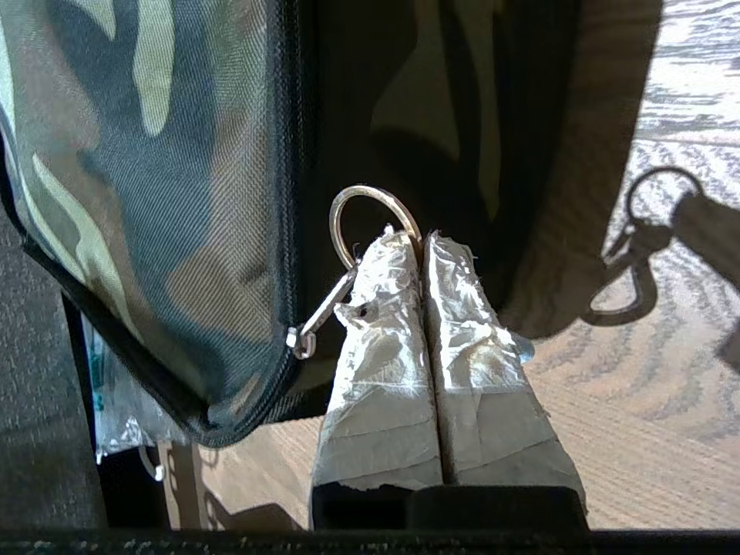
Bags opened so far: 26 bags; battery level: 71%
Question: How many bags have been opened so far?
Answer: So far, 26 bags have been opened.

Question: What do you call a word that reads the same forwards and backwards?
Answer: A palindrome

Question: Work out whether point x=37, y=459 or the spot located at x=290, y=193 is the more distant one.
Answer: The farther one is point x=37, y=459.

Question: how far between the spot located at x=290, y=193 and point x=695, y=28
No need to be exact.
Answer: Estimated: 0.18 metres.

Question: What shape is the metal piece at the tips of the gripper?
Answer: It is a round ring.

Question: What's the range from the camera to point x=695, y=28? No need to be exact.
Answer: It's roughly 0.19 metres from the lens.

Question: point x=217, y=438 vs point x=95, y=454, which is further away
Answer: It's point x=95, y=454.

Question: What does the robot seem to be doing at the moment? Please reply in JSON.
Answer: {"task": "pulling or holding a metal ring attached to a camouflage bag"}

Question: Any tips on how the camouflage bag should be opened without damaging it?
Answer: Grip the metal ring firmly and pull gently along the seam rather than yanking it outward.

